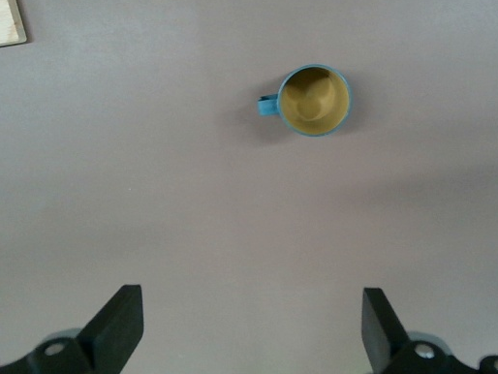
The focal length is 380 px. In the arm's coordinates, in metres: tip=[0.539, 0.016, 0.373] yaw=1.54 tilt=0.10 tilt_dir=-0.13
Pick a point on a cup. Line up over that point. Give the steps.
Cup: pixel (311, 102)
Where the gripper would land: (272, 144)
Offset right in the image ≈ 0.053 m
Offset up in the image ≈ 0.060 m
Image right, in the arm's axes = (cos(yaw), sin(yaw)) = (cos(1.54), sin(1.54)) = (0.031, 1.000)
Image up, in the arm's axes = (-sin(yaw), cos(yaw)) = (-1.000, 0.031)
Move = offset right × image right + offset up × image up = 0.053 × (0.031, 1.000) + 0.060 × (-1.000, 0.031) = (-0.058, 0.055) m
New position = tip + move = (0.539, 0.016) + (-0.058, 0.055) = (0.481, 0.071) m
Length of the move = √((-0.058)² + 0.055²) = 0.080 m
Lined up to begin with (within 0.02 m)? 0.080 ≥ 0.02, so no
